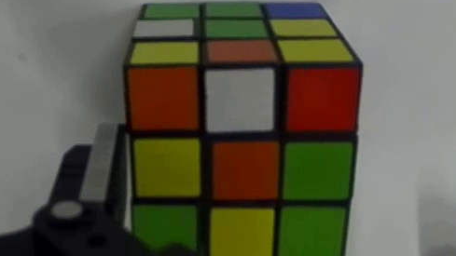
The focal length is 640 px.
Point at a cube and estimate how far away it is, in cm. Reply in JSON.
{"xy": [241, 67], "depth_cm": 14.1}
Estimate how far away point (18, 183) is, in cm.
21.9
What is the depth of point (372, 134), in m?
0.20
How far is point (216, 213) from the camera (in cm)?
15.5
